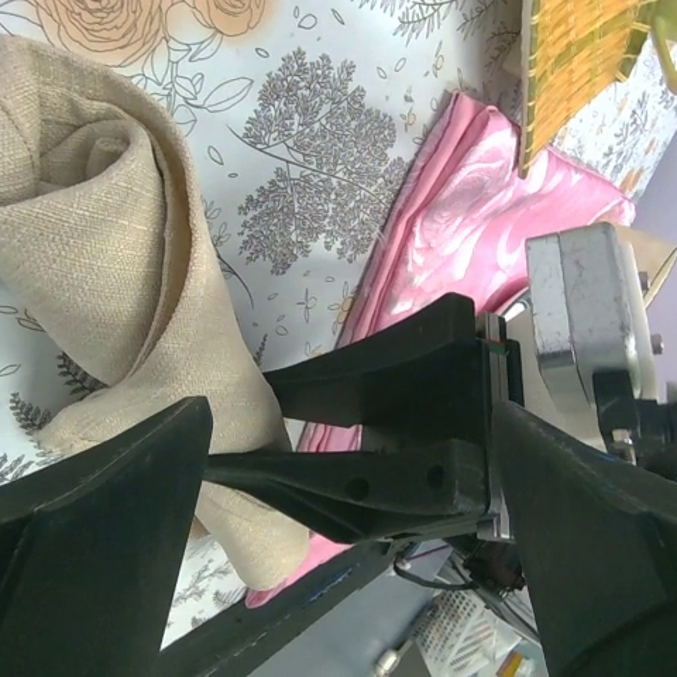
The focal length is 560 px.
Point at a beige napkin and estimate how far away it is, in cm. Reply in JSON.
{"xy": [65, 177], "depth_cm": 14.7}
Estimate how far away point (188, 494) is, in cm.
13.2
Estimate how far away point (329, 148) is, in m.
0.23
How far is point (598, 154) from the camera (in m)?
0.50
